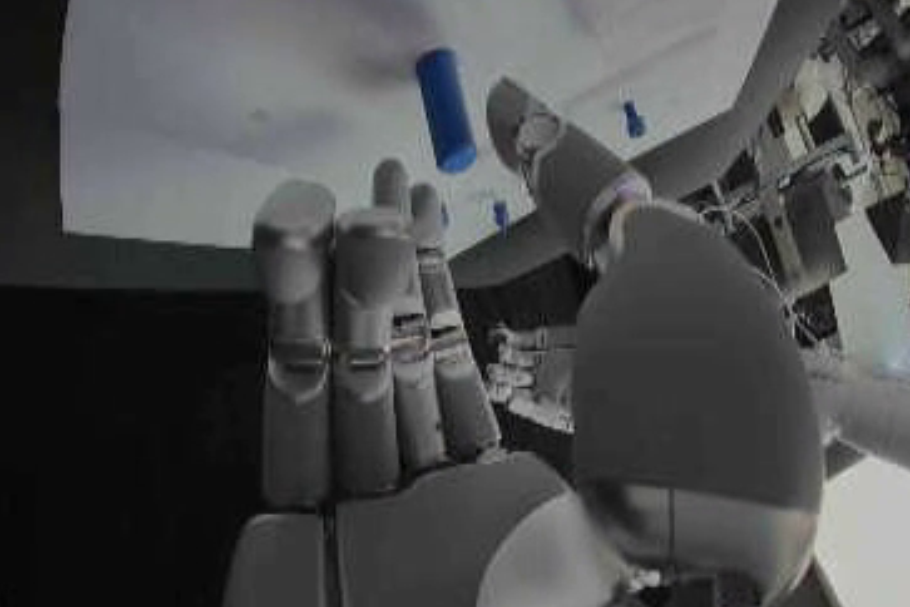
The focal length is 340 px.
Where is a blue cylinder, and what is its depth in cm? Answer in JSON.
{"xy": [447, 119], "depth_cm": 11.7}
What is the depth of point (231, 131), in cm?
10.8
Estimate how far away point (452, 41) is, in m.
0.129
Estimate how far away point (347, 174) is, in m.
0.180
